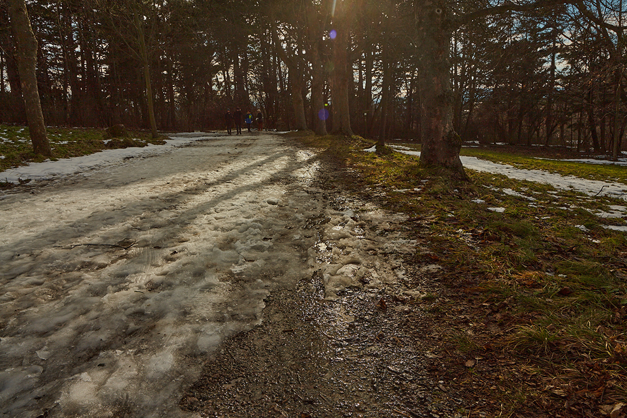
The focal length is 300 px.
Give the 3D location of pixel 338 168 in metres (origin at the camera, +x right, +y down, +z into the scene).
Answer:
(0.65, -1.09, 7.88)

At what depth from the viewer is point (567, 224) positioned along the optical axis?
150 inches

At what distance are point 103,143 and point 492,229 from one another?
13.1 m

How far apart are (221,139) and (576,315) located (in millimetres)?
17049

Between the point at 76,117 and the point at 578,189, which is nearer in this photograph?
the point at 578,189

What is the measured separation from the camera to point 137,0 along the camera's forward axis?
14.2 metres

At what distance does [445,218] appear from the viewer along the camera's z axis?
3938 mm

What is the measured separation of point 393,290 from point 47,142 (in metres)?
10.6

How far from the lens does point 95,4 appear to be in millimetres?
11297

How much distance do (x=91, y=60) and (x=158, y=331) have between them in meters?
25.8

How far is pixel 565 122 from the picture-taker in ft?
83.5

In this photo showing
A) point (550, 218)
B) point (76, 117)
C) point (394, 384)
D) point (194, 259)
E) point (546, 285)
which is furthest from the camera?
point (76, 117)

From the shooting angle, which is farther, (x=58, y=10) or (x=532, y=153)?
(x=532, y=153)

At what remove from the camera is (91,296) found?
2.28m

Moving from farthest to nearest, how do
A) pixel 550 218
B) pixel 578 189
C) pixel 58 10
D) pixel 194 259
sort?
pixel 58 10 → pixel 578 189 → pixel 550 218 → pixel 194 259

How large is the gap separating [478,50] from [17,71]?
86.2 feet

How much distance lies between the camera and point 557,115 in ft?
83.0

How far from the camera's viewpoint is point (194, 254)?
2963 mm

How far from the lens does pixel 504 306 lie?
2.15 meters

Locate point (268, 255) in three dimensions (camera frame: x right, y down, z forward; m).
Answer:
(-0.47, 0.48, 3.03)

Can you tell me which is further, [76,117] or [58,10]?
[76,117]

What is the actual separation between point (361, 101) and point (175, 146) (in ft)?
66.1

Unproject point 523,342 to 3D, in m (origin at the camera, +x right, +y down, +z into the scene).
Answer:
(1.27, 0.80, 1.78)
